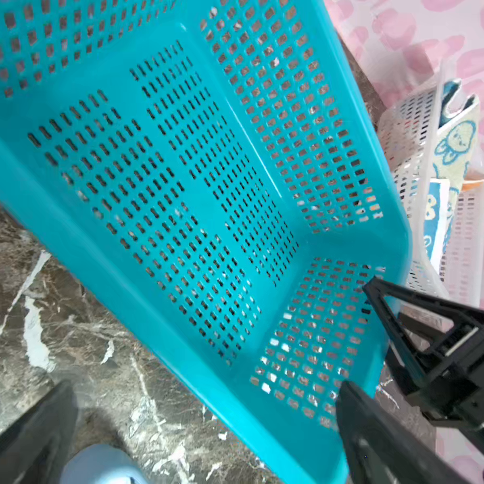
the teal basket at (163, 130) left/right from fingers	0.032 m left
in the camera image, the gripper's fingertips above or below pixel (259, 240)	below
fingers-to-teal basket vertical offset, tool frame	0.062 m up
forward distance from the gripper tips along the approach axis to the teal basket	0.197 m
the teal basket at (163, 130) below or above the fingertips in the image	above
